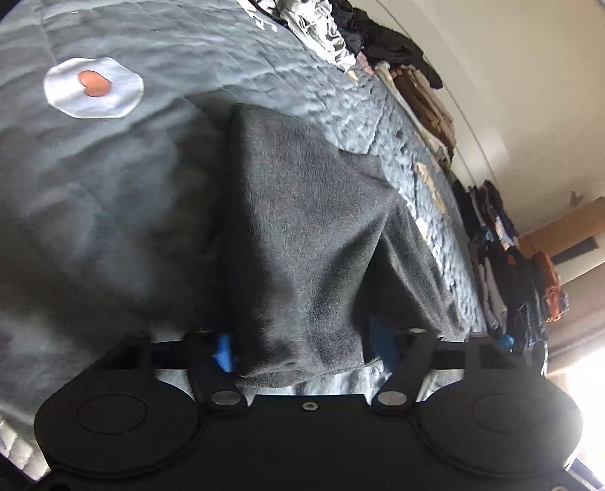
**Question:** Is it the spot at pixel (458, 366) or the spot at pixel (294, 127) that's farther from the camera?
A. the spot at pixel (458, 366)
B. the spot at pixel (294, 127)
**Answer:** B

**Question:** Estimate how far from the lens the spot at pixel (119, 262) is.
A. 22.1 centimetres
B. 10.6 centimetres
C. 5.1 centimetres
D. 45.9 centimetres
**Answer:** B

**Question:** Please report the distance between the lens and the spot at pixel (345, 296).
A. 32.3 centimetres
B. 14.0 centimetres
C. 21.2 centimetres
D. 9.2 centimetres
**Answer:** C

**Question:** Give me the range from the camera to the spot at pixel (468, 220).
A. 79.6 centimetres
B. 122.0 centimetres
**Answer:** B

